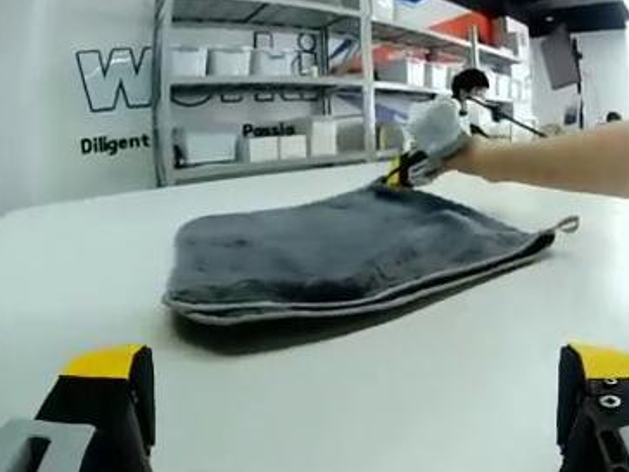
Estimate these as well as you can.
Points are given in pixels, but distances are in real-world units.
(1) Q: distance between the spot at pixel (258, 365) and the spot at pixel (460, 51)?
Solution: 4308 mm
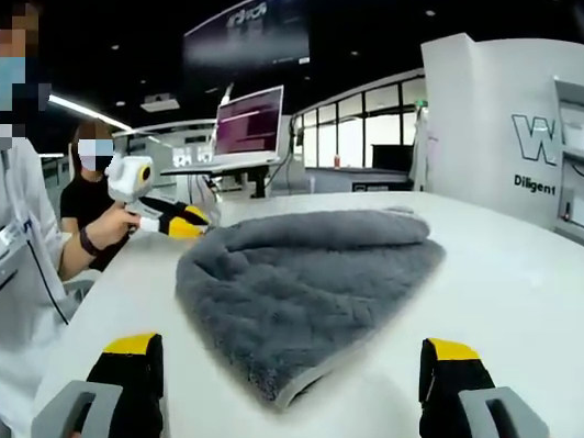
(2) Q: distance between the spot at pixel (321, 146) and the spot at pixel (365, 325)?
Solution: 6133 mm
